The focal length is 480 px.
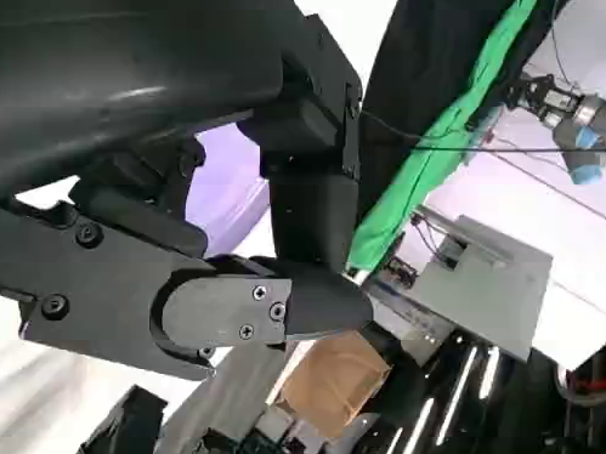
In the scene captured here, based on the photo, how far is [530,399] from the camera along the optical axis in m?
4.02

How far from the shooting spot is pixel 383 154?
3.005 feet

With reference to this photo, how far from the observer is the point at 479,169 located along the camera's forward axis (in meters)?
2.15

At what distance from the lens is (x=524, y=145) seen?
2000 mm

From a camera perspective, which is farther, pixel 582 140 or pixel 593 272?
pixel 593 272

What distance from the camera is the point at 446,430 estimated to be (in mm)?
4701

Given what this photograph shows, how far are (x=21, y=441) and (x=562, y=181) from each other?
83.81 inches

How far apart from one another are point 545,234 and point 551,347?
591mm

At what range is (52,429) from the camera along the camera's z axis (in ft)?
1.25

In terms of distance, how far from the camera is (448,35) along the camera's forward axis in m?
0.77

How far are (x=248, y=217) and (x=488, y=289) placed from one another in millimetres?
1152

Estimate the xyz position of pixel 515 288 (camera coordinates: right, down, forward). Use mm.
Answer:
(635, 184, 1442)

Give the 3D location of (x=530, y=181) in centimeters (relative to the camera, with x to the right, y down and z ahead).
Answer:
(97.3, -19.7, 206.9)

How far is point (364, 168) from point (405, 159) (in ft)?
0.27

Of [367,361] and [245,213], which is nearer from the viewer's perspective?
[245,213]

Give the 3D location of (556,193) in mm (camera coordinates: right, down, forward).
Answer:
(1071, -142, 2036)

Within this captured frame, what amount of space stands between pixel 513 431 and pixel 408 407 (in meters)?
2.26

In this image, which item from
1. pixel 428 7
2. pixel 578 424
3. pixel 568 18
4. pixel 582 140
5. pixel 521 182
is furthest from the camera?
pixel 578 424

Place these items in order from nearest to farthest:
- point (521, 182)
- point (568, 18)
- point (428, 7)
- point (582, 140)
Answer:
point (428, 7)
point (582, 140)
point (568, 18)
point (521, 182)

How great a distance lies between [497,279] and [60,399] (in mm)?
1344

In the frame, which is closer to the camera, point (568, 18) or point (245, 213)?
point (245, 213)

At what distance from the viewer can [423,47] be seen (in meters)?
0.79

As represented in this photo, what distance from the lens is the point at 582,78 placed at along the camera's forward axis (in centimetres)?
163.2
